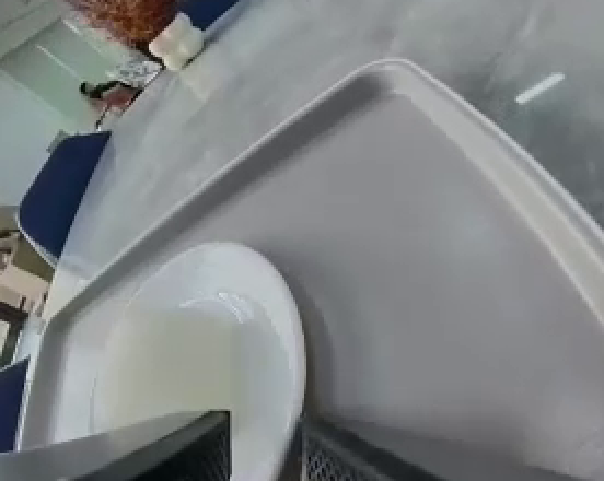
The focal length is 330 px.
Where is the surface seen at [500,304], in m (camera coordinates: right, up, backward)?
(0.066, -0.021, -0.102)

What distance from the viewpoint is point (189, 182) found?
29.6 cm

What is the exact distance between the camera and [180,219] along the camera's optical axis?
22.7 cm

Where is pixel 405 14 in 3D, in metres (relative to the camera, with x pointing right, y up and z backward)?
(0.090, 0.188, -0.245)

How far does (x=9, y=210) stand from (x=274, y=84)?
3809 mm

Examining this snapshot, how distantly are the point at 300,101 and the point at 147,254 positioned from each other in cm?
17.3

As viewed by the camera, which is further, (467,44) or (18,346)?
(18,346)

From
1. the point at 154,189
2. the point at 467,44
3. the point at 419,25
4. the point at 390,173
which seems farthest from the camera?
the point at 154,189

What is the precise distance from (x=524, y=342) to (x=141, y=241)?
9.64 inches

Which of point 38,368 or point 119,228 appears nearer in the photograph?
point 38,368

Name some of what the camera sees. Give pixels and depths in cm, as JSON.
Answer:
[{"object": "tray", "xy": [519, 274], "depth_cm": 10.3}, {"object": "plate", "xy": [178, 353], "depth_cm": 15.0}]

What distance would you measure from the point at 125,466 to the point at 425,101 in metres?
0.188

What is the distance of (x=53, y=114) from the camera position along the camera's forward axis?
4.025 meters

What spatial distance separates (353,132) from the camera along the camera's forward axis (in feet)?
0.602

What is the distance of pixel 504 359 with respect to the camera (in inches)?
3.68

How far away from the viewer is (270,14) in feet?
1.463

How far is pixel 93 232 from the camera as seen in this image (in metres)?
0.402

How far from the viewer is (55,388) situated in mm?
232
